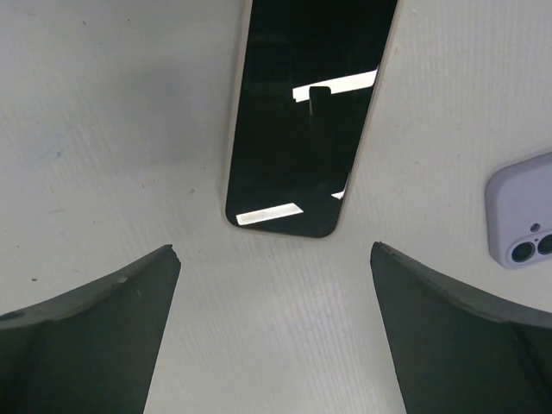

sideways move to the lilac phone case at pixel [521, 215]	right by 16.2 centimetres
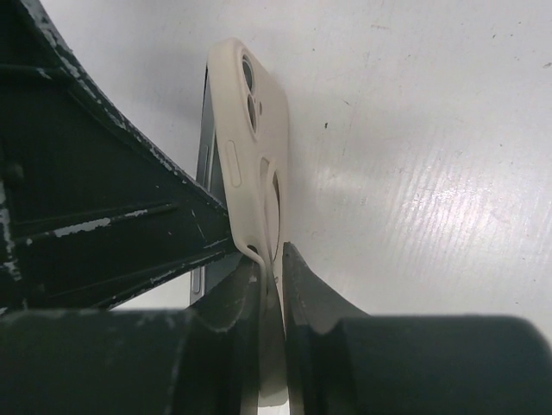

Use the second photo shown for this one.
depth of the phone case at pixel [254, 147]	13.1 centimetres
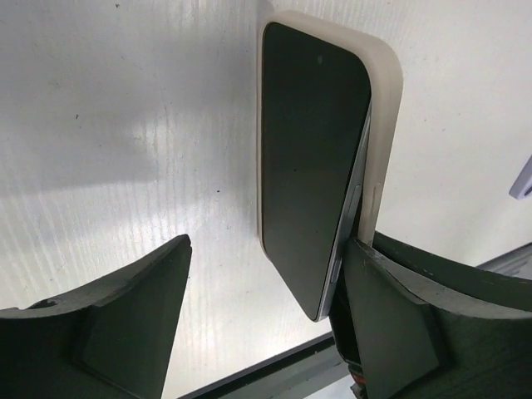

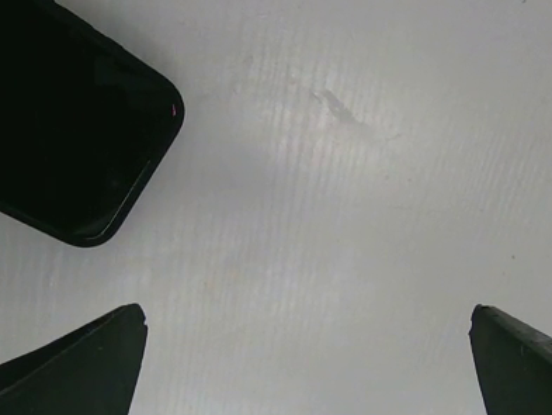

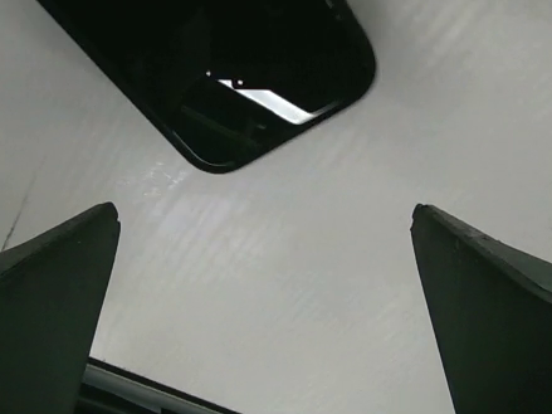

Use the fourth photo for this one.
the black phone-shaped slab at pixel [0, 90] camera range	18.6 centimetres
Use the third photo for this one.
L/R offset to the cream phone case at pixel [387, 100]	right by 3.8 centimetres
